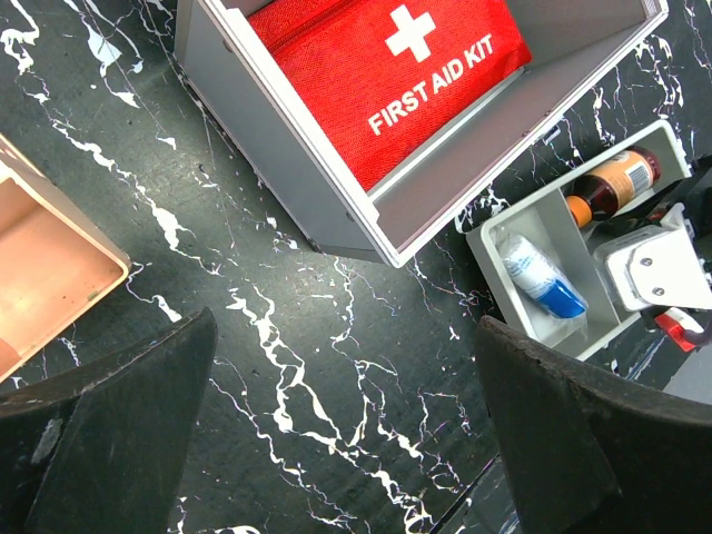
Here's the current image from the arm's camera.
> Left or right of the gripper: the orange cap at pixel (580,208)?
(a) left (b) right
b
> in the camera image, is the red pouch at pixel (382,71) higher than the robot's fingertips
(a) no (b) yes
b
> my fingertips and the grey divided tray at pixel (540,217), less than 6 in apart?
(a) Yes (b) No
b
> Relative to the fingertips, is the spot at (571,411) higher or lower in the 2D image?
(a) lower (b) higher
a
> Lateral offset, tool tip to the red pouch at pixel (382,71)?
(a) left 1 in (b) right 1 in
b
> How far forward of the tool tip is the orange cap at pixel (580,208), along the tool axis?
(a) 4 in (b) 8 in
b
